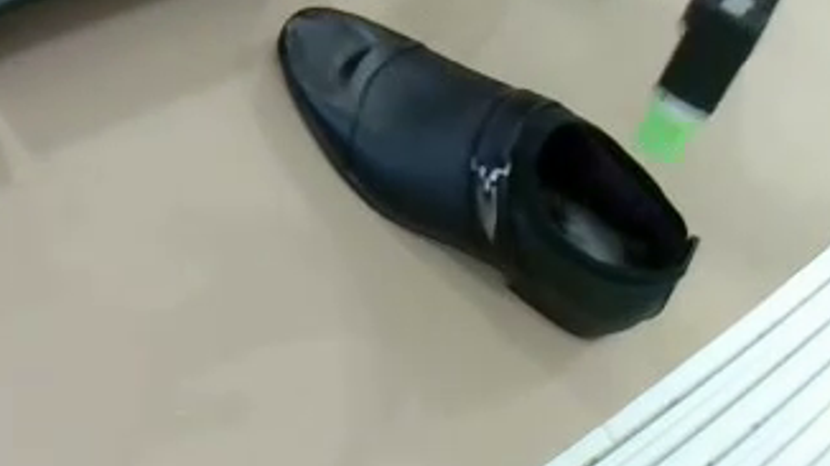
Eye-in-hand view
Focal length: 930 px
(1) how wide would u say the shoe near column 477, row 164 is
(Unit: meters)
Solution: 0.098 m or so.
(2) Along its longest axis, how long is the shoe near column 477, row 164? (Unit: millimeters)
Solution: 269 mm, roughly.
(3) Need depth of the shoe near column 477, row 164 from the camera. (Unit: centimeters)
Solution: The depth is 48.5 cm.
